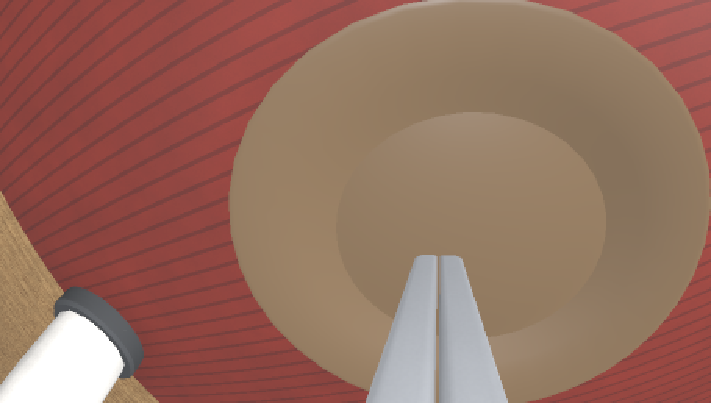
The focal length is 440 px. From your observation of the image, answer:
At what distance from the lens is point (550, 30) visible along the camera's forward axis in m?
0.145

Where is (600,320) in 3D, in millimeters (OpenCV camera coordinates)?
(136, 73, 218)

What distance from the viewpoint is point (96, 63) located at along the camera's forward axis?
218mm

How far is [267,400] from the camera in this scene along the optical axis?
1.095 ft

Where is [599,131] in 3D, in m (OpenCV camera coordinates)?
(0.106, -0.029, 0.170)

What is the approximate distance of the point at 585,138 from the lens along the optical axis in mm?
175

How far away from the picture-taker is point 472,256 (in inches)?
8.68

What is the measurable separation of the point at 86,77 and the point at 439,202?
8.45 inches

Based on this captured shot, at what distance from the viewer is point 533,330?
0.779ft

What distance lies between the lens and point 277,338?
28.9 cm

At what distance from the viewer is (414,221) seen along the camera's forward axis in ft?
0.710
